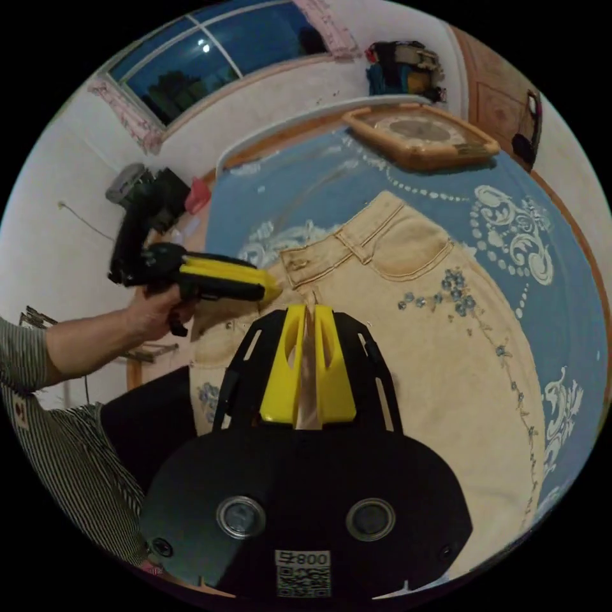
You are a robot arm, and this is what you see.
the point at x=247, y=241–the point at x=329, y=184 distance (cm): 22.8
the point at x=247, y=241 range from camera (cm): 36.6
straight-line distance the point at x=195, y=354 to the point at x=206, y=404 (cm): 9.1
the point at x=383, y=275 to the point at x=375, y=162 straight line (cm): 33.7
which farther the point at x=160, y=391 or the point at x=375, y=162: point at x=375, y=162
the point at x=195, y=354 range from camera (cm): 28.1
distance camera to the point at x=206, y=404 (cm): 24.7
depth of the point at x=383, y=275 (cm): 24.1
